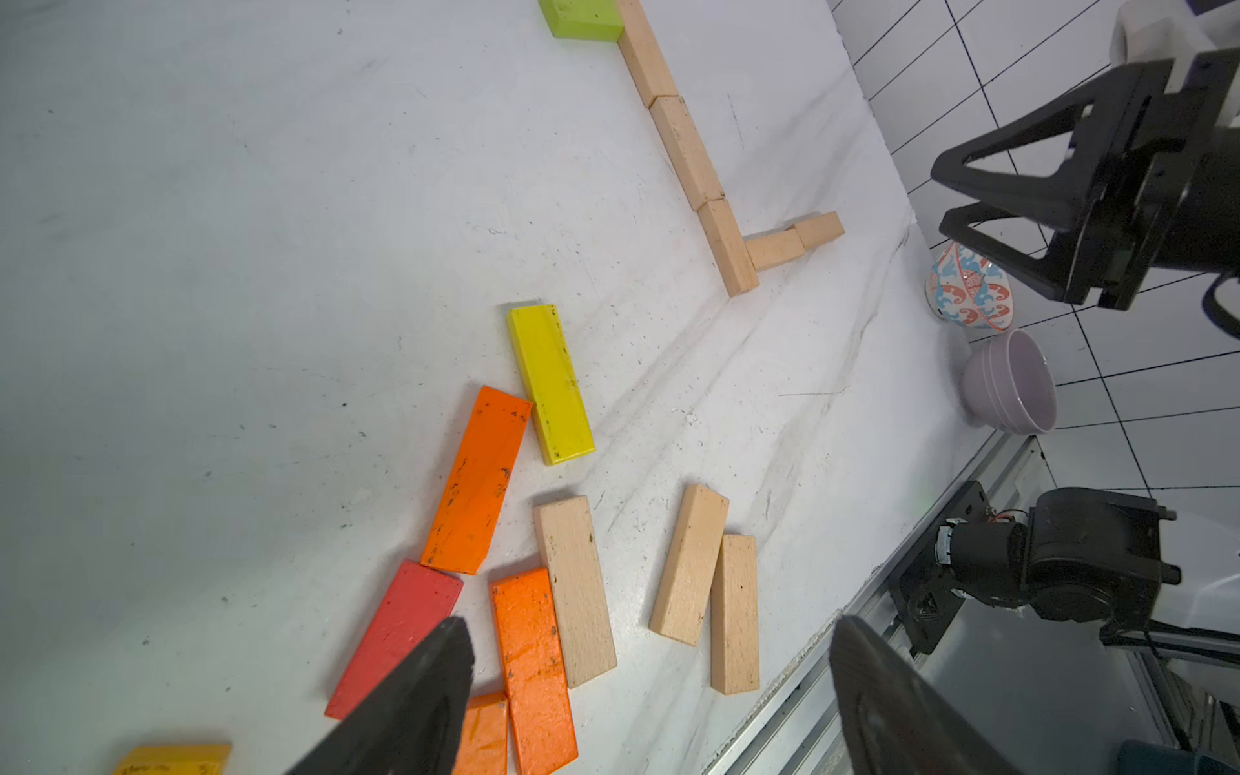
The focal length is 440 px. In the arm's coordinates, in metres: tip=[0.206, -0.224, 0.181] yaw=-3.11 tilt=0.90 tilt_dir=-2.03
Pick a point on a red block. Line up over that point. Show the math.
Red block: pixel (423, 593)
Where the gripper would land: (482, 574)
Offset right in the image ≈ -0.029 m
Offset up in the image ≈ -0.006 m
Image right, in the arm's axes = (cos(yaw), sin(yaw)) = (cos(-3.11), sin(-3.11)) = (-1.000, -0.032)
Image up, in the arm's axes = (-sin(yaw), cos(yaw)) = (0.032, -1.000)
Move = offset right × image right + offset up × image up = -0.029 × (-1.000, -0.032) + (-0.006) × (0.032, -1.000) = (0.029, 0.007) m
Goal = tip + move = (0.206, -0.224) + (0.029, 0.007) = (0.235, -0.217) m
Length of the move = √(0.029² + 0.007²) = 0.030 m
Lined up before the move (within 0.02 m)? 0.030 ≥ 0.02, so no
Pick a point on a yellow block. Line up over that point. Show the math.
Yellow block: pixel (549, 375)
Where the gripper would land: (482, 574)
Offset right in the image ≈ 0.023 m
Offset up in the image ≈ 0.101 m
Image right, in the arm's axes = (cos(yaw), sin(yaw)) = (cos(-3.11), sin(-3.11)) = (-1.000, -0.032)
Image up, in the arm's axes = (-sin(yaw), cos(yaw)) = (0.032, -1.000)
Move = offset right × image right + offset up × image up = 0.023 × (-1.000, -0.032) + 0.101 × (0.032, -1.000) = (-0.020, -0.102) m
Goal = tip + move = (0.206, -0.224) + (-0.020, -0.102) = (0.186, -0.326) m
Length of the move = √((-0.020)² + (-0.102)²) = 0.104 m
Lined up before the move (within 0.02 m)? 0.104 ≥ 0.02, so no
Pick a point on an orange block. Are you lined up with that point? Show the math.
Orange block: pixel (458, 544)
Where the gripper would land: (482, 574)
Offset right in the image ≈ -0.016 m
Offset up in the image ≈ 0.013 m
Image right, in the arm's axes = (cos(yaw), sin(yaw)) = (cos(-3.11), sin(-3.11)) = (-1.000, -0.032)
Image up, in the arm's axes = (-sin(yaw), cos(yaw)) = (0.032, -1.000)
Move = offset right × image right + offset up × image up = -0.016 × (-1.000, -0.032) + 0.013 × (0.032, -1.000) = (0.016, -0.012) m
Goal = tip + move = (0.206, -0.224) + (0.016, -0.012) = (0.222, -0.236) m
Length of the move = √(0.016² + (-0.012)²) = 0.02000 m
Lined up (within 0.02 m)? 0.02000 ≥ 0.02, so no
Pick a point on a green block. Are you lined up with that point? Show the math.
Green block: pixel (591, 28)
Where the gripper would land: (482, 574)
Offset right in the image ≈ 0.039 m
Offset up in the image ≈ 0.369 m
Image right, in the arm's axes = (cos(yaw), sin(yaw)) = (cos(-3.11), sin(-3.11)) = (-1.000, -0.032)
Image up, in the arm's axes = (-sin(yaw), cos(yaw)) = (0.032, -1.000)
Move = offset right × image right + offset up × image up = 0.039 × (-1.000, -0.032) + 0.369 × (0.032, -1.000) = (-0.027, -0.370) m
Goal = tip + move = (0.206, -0.224) + (-0.027, -0.370) = (0.179, -0.594) m
Length of the move = √((-0.027)² + (-0.370)²) = 0.371 m
Lined up (within 0.02 m)? 0.371 ≥ 0.02, so no
